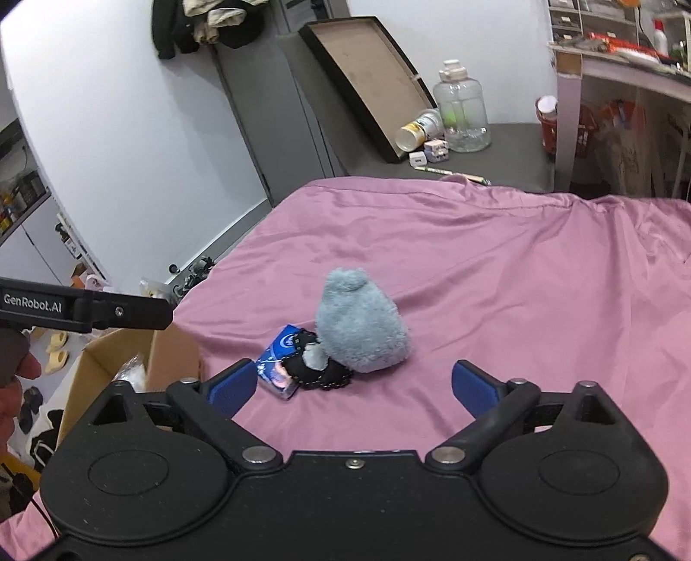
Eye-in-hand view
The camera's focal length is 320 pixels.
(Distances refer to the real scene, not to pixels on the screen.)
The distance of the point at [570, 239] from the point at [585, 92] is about 55 cm.
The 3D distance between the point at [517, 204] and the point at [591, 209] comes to 12 cm.
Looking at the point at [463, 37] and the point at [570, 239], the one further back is the point at [463, 37].
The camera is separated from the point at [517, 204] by 42 cm.
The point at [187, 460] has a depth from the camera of 5 cm.
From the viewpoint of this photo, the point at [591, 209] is 35 cm away.
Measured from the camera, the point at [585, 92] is 53 cm away.
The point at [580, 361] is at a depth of 23 cm.
